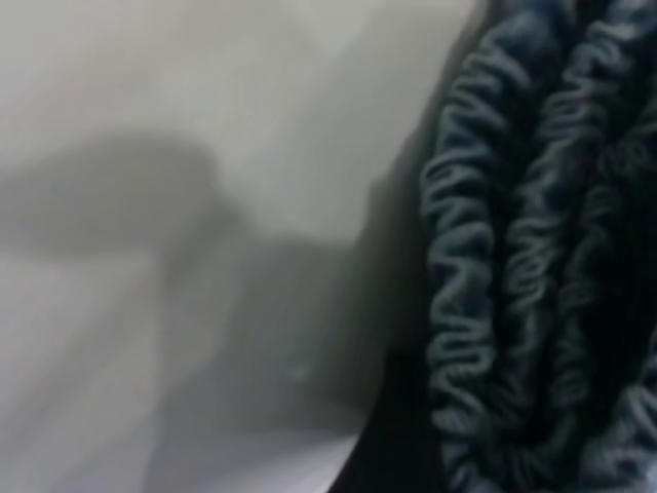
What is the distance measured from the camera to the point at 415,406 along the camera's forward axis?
0.332 ft

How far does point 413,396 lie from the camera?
10.4cm

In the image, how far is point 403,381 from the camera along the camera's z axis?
0.358 ft

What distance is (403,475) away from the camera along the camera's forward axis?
8.3 centimetres
